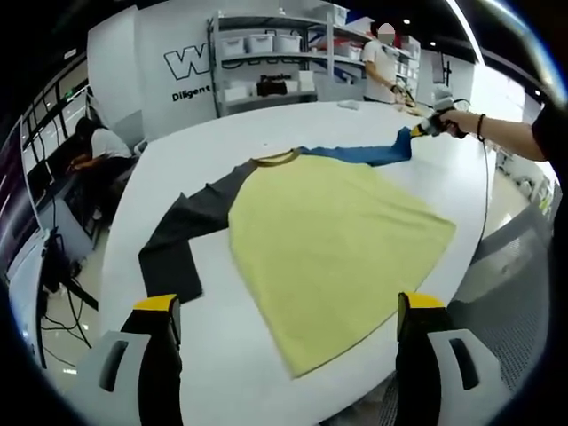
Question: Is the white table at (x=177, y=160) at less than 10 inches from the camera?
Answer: No

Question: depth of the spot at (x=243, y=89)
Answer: Approximately 68.5 inches

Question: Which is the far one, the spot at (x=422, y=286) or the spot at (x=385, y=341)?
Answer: The spot at (x=422, y=286)

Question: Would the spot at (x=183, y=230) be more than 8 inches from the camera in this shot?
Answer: Yes

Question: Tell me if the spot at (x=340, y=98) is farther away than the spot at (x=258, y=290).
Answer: Yes

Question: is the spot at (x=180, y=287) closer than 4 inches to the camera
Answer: No

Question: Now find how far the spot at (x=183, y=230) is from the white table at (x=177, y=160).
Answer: Approximately 14.4 inches

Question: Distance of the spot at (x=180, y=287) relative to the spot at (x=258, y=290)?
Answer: Approximately 4.3 inches

